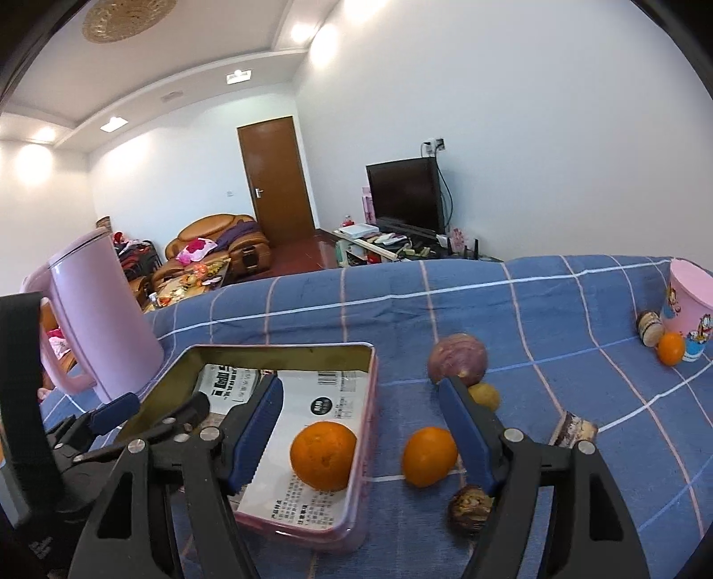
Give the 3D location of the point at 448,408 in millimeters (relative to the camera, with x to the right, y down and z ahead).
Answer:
(35, 40, 99)

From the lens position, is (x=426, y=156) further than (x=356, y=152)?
No

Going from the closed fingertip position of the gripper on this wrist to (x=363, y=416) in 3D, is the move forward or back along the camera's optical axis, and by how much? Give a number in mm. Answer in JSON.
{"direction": "forward", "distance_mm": 22}

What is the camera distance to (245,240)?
2.962 meters

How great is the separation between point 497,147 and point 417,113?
65.4cm

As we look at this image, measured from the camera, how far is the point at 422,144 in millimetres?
1419

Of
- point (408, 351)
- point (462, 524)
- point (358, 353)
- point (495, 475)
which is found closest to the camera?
point (495, 475)

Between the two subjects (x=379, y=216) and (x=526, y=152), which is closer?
(x=526, y=152)

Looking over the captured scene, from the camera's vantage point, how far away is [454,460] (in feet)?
0.464

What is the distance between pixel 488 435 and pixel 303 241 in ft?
14.170

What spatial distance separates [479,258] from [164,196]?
4137 millimetres

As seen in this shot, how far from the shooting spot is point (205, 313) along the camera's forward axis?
1.067 ft

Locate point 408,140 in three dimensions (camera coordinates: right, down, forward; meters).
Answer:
(0.326, -1.109, 1.561)

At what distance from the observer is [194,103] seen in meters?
2.689

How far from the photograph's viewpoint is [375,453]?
0.172 meters

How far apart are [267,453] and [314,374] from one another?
0.085 m

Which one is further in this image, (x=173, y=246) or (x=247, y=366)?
(x=173, y=246)

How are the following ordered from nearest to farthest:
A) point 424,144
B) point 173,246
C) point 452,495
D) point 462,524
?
point 462,524 → point 452,495 → point 424,144 → point 173,246

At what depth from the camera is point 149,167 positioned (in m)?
2.754

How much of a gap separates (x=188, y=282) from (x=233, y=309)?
1.761 metres

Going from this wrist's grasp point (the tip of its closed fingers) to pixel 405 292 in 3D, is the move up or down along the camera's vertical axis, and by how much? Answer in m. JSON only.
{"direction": "up", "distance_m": 0.051}

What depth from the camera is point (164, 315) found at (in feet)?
1.182

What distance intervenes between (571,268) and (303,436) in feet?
1.044

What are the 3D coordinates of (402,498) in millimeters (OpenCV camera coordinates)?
(26, 119, 139)

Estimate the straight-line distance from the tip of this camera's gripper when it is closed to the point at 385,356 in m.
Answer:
0.129

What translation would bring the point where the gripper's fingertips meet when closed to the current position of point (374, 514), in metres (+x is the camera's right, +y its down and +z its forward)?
(0.008, 0.090, 0.003)

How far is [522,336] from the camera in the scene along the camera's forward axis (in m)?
0.236
